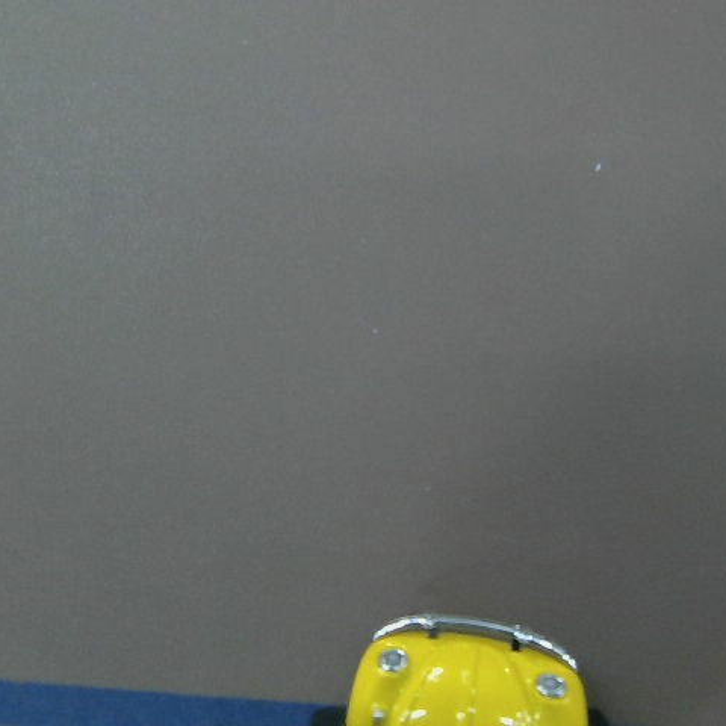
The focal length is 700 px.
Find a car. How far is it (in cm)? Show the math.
Pixel: (431, 669)
Edges: (357, 670), (577, 670)
Size in pixels = 577 - 357 = 220 px
Real size ≈ 4.3 cm
Depth = focal length * real size / size in pixels = 700 * 4.3 / 220 = 13.7 cm
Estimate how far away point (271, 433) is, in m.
0.17
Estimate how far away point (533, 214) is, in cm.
18.4
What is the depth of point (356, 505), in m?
0.17
